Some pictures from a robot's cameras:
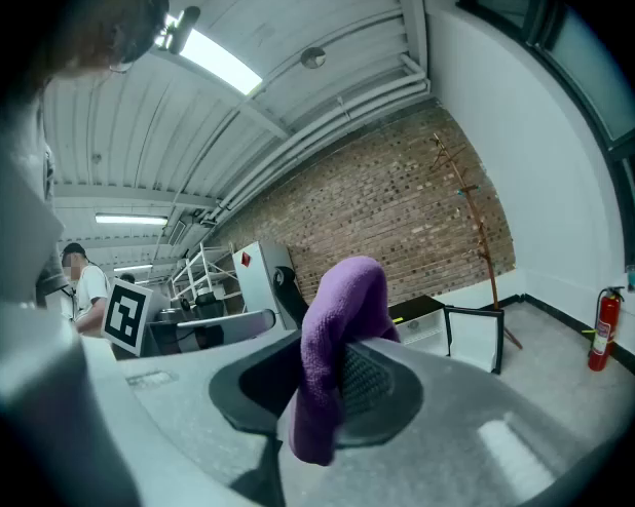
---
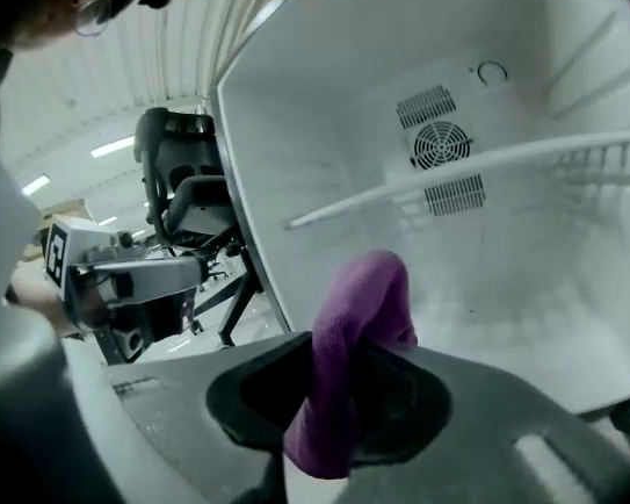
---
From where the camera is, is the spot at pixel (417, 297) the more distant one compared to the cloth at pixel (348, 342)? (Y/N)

Y

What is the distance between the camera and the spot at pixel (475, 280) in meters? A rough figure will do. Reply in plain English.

I'd say 0.2 metres.

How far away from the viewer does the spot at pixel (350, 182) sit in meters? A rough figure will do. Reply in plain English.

Approximately 0.3 metres.

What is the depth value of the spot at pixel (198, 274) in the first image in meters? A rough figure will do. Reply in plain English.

The depth is 3.3 metres.

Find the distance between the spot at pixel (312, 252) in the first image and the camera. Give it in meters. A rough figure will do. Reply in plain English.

I'd say 2.0 metres.

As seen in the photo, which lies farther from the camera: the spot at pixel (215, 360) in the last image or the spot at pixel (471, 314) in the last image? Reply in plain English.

The farther one is the spot at pixel (471, 314) in the last image.

